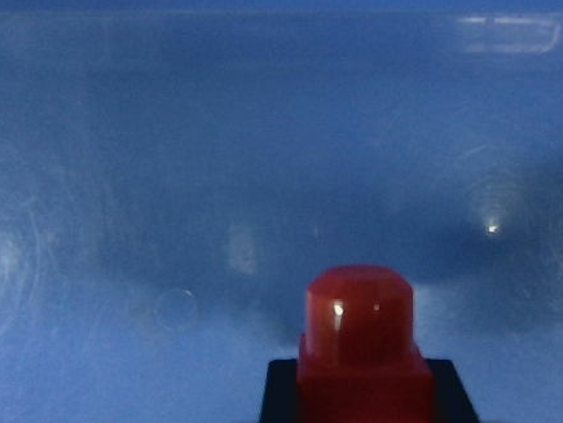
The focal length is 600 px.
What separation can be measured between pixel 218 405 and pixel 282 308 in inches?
1.76

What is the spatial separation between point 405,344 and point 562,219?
0.327ft

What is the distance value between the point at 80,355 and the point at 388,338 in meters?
0.134

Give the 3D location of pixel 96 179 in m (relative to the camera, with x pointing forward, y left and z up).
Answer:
(0.224, 0.067, 0.012)

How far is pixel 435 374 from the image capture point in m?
0.147

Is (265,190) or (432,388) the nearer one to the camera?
(432,388)

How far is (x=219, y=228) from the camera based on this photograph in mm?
223

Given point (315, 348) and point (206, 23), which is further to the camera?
point (206, 23)

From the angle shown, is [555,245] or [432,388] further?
[555,245]

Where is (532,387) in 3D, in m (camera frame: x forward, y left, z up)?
(0.224, -0.095, -0.066)

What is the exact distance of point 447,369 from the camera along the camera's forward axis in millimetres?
151

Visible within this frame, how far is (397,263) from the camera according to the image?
0.221m

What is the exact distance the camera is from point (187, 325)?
0.753 feet

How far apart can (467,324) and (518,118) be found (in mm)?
78

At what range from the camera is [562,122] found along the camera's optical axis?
20.9cm

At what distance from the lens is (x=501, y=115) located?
0.210 metres

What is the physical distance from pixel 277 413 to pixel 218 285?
0.323 feet

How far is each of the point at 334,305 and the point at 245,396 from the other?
0.317 ft

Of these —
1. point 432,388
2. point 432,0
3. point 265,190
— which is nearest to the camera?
point 432,388

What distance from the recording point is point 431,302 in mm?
222

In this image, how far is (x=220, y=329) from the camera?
0.229m

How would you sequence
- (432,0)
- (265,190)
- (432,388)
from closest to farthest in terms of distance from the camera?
(432,388) < (432,0) < (265,190)

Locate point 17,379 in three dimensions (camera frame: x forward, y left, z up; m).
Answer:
(0.237, 0.099, -0.063)
